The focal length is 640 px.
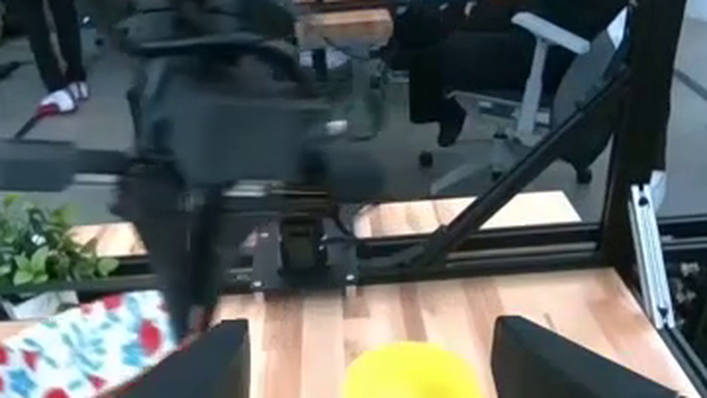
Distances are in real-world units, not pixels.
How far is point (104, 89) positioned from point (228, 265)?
399.6 cm

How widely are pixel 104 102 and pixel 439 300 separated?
341.8 centimetres

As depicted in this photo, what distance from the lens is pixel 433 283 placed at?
0.74 metres

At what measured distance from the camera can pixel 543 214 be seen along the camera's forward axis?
33.62 inches

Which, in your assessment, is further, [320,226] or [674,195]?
[674,195]

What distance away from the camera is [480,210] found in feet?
2.39

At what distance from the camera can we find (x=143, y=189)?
27.4 cm

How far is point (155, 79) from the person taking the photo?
0.27 meters

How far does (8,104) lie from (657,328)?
4.07 meters

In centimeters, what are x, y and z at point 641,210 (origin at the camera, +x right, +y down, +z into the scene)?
(30.4, 1.3, 68.7)

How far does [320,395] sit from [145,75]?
40.5 centimetres

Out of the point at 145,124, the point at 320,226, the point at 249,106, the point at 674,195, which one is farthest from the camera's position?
the point at 674,195

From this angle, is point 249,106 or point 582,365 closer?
point 582,365

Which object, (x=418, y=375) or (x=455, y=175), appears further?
(x=455, y=175)

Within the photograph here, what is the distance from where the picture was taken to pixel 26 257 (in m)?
0.63

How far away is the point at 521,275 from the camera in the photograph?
0.75 m

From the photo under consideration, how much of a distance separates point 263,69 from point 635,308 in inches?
21.98

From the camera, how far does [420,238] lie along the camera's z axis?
2.570ft

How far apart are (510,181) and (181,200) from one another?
1.621ft

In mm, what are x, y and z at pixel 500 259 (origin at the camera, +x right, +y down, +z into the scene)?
(172, 73, 757)

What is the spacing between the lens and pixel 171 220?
28.0 centimetres

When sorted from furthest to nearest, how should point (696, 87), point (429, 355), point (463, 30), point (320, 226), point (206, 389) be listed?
point (696, 87) > point (463, 30) > point (320, 226) > point (429, 355) > point (206, 389)

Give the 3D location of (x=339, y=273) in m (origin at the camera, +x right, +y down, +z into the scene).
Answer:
(-0.017, 0.087, 0.735)
